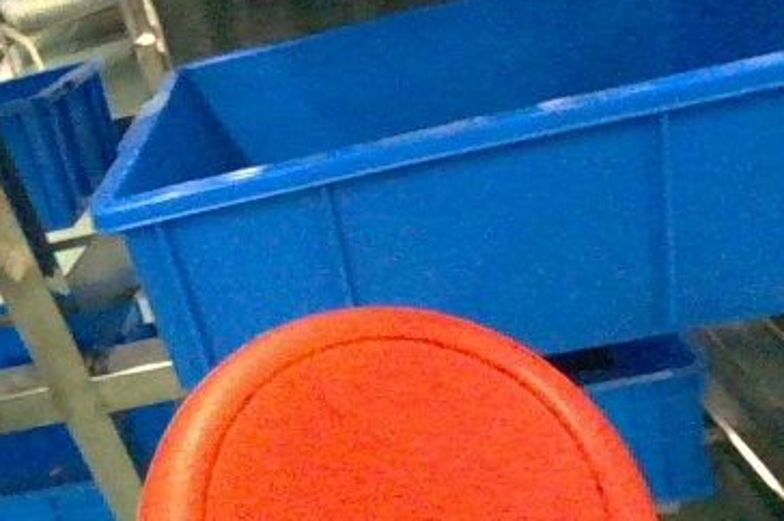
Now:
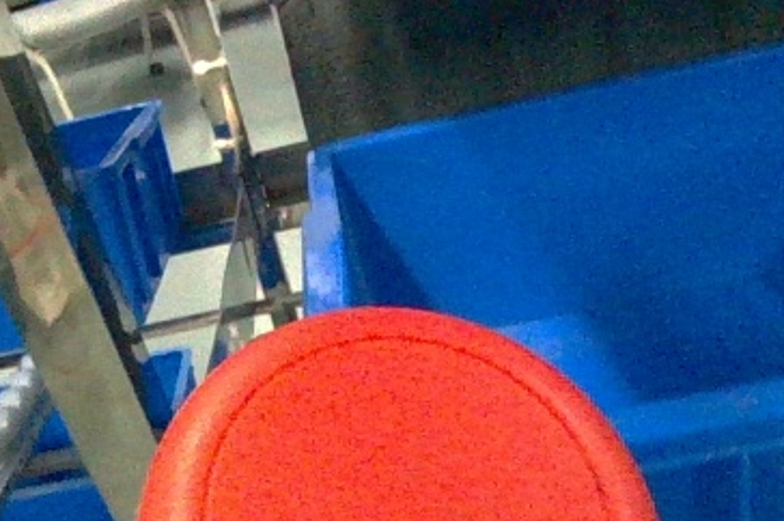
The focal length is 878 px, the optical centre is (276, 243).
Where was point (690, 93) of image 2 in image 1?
[443, 24]
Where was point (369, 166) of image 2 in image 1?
[213, 80]
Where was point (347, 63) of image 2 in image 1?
[197, 3]
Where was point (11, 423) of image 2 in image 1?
out of view
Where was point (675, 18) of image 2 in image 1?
out of view
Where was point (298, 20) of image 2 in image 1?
out of view
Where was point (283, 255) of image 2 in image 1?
hidden
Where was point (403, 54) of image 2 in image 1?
out of view
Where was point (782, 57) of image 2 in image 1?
out of view
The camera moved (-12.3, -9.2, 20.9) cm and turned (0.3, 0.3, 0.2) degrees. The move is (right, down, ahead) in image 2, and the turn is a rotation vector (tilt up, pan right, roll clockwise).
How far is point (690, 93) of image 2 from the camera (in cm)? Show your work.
Same point in image 1: (443, 24)
Lens distortion: small
Corrected for the turn = (443, 24) rotated by (-0.3, -0.3, -0.2) degrees = (437, 29)
Disparity in x = 437 − 690 = -253 px
Pixels from centre = 437 − 276 = 161 px
Depth = (focal length × move right − pixels from centre × move ahead) / disparity = (878 × (-12.3) − 161 × 20.9) / (-253) = (-10799.4 − 3364.9) / (-253) = -14164.3 / (-253) = 56.0 cm
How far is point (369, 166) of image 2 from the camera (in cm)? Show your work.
Same point in image 1: (213, 80)
Lens distortion: small
Corrected for the turn = (213, 80) rotated by (-0.3, -0.3, -0.2) degrees = (208, 85)
Disparity in x = 208 − 369 = -161 px
Pixels from centre = 208 − 276 = -68 px
Depth = (focal length × move right − pixels from centre × move ahead) / disparity = (878 × (-12.3) − (-68) × 20.9) / (-161) = (-10799.4 − (-1421.2)) / (-161) = -9378.2 / (-161) = 58.2 cm
